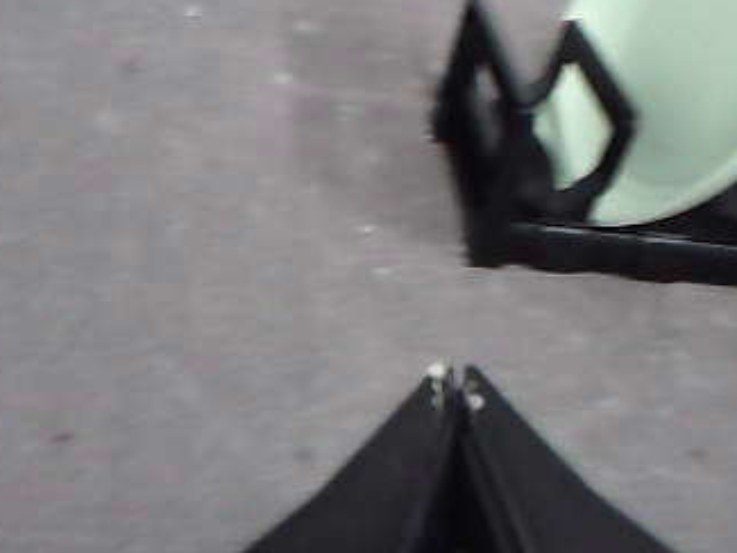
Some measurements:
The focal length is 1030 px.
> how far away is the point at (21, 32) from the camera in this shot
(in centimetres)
Approximately 51.8 centimetres.
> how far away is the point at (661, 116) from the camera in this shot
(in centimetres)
Approximately 46.5 centimetres.
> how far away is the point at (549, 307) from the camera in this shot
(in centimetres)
Approximately 42.8 centimetres.
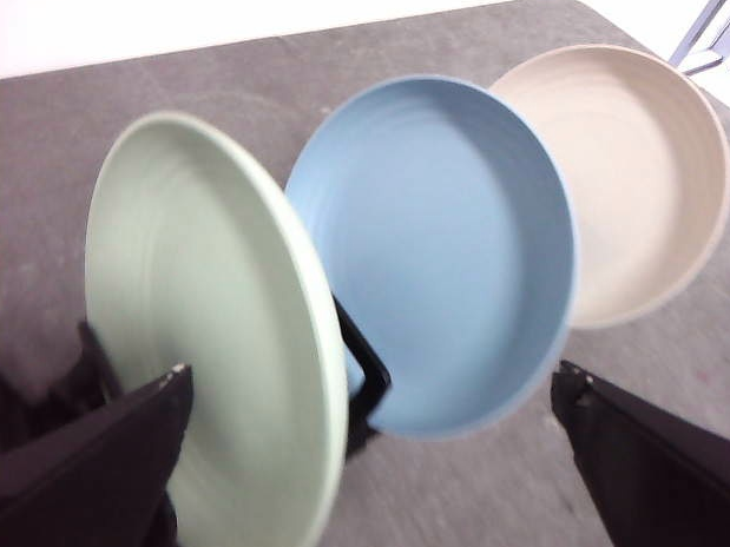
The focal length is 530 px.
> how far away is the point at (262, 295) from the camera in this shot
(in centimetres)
Approximately 22.7 centimetres.
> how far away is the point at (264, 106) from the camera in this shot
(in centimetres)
Approximately 53.1 centimetres.
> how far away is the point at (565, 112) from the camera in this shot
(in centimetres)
Approximately 40.8 centimetres.
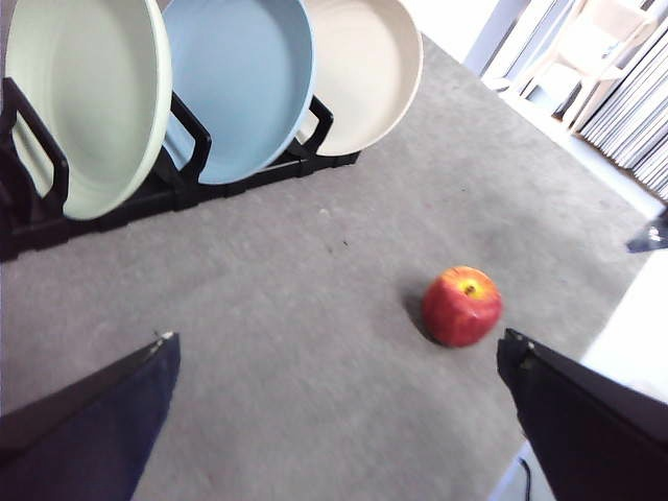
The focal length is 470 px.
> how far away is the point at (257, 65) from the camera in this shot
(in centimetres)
Approximately 44.6 centimetres.
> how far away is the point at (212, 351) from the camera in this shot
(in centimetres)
Approximately 36.8 centimetres.
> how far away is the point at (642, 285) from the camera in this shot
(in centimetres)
Approximately 69.3 centimetres.
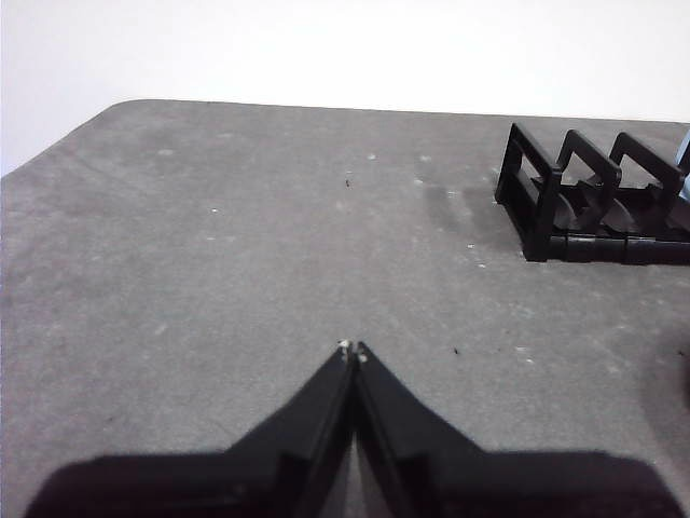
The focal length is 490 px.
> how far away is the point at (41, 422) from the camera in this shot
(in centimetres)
Approximately 24.9 centimetres.
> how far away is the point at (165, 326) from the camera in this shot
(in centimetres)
Approximately 31.4 centimetres.
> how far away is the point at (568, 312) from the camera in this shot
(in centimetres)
Approximately 34.3 centimetres.
